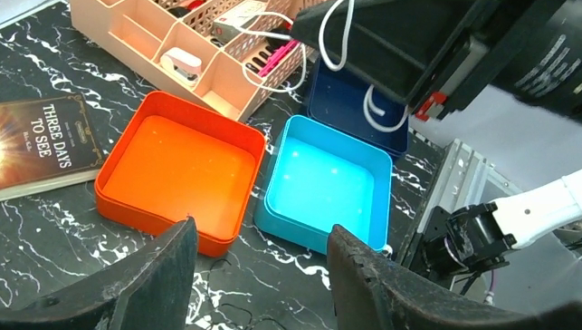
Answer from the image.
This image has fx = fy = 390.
[INFO] viewer distance to the surface at <386, 288>: 3 inches
[INFO] the surface at <324, 115> depth from viewpoint: 28 inches
[INFO] depth to the surface at <149, 63>: 23 inches
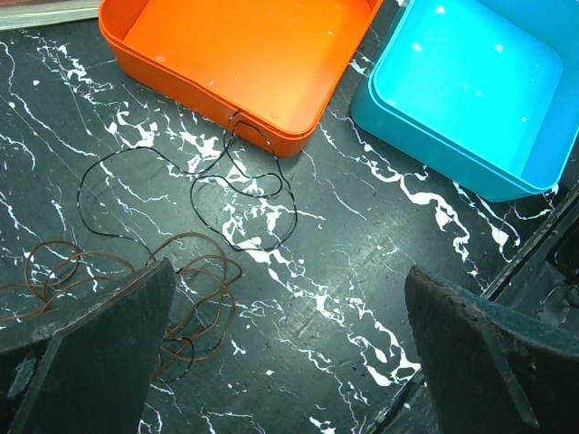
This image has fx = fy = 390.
[INFO] viewer distance to the surface at <535, 225>: 15 inches
[INFO] the surface at <434, 42> depth from viewpoint: 15 inches
[INFO] depth to the surface at <234, 382>: 13 inches
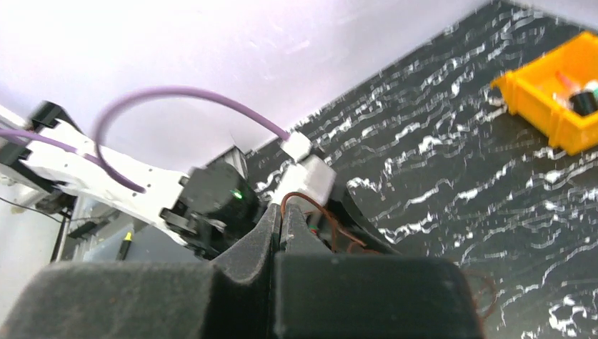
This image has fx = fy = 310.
[INFO] viewer distance to the surface at <256, 244>: 4 inches
[INFO] the surface at <97, 242> depth from viewpoint: 35 inches
[INFO] depth to the surface at <505, 31>: 25 inches
